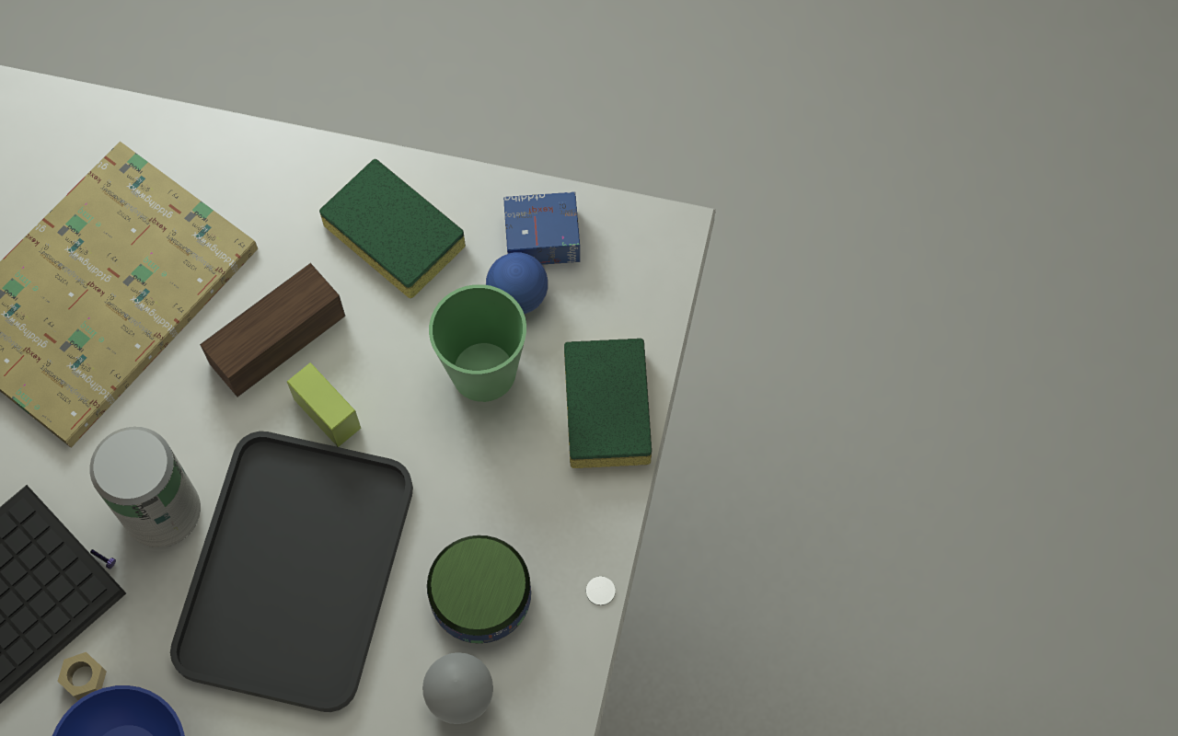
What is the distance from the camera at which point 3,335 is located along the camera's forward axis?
164.8 centimetres

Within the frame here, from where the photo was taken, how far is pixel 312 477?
161.1 centimetres

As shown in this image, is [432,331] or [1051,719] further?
[1051,719]

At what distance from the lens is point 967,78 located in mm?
2484

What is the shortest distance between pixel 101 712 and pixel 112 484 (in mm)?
191

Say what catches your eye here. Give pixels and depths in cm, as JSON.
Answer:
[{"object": "coin", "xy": [600, 591], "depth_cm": 157.4}, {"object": "nut", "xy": [73, 667], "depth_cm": 154.1}]

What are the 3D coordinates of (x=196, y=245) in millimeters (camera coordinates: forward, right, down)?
(1681, -350, -109)

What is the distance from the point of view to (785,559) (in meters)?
2.233

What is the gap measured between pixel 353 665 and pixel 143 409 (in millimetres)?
298

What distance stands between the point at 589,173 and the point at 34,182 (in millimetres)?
874

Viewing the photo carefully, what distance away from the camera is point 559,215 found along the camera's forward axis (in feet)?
5.482

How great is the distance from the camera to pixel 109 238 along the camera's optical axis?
1.684m

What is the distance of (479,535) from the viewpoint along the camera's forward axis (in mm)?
1561

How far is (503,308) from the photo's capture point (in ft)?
5.236

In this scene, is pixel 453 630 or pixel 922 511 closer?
pixel 453 630

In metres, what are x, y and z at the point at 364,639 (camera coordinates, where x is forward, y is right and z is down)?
(1.545, -0.184, 0.223)

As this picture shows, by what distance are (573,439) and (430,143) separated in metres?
0.941

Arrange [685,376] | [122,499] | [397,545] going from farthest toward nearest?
[685,376] → [397,545] → [122,499]
